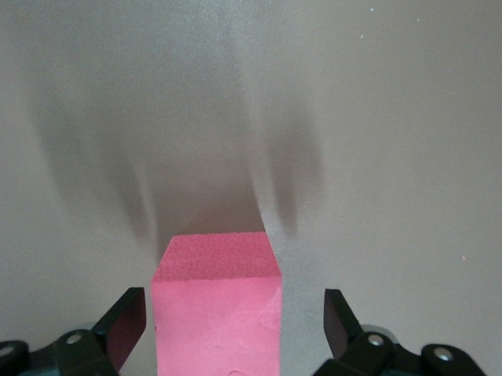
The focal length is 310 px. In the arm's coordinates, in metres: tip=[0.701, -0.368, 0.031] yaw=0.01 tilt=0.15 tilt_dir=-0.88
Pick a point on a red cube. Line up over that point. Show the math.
Red cube: pixel (216, 302)
Where the gripper would land: (234, 306)
Gap right in the image ≈ -0.009 m
Gap up in the image ≈ 0.020 m
Image right, in the arm's axes = (cos(yaw), sin(yaw)) = (cos(0.01), sin(0.01)) = (1.000, 0.010)
Image up, in the arm's axes = (-sin(yaw), cos(yaw)) = (-0.010, 1.000)
Move = gap right × image right + gap up × image up = -0.009 × (1.000, 0.010) + 0.020 × (-0.010, 1.000) = (-0.009, 0.020) m
New position = tip + move = (0.701, -0.368) + (-0.009, 0.020) = (0.692, -0.348) m
Length of the move = √((-0.009)² + 0.020²) = 0.022 m
Lined up before moving (within 0.02 m)? 0.022 ≥ 0.02, so no
